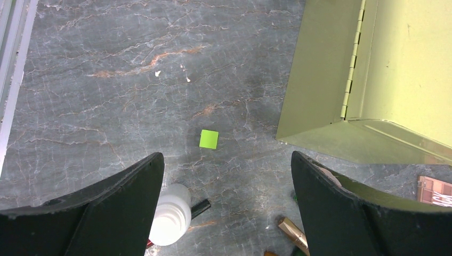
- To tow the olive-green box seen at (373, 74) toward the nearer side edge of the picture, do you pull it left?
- No
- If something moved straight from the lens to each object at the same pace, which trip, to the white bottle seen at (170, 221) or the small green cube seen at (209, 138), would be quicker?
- The white bottle
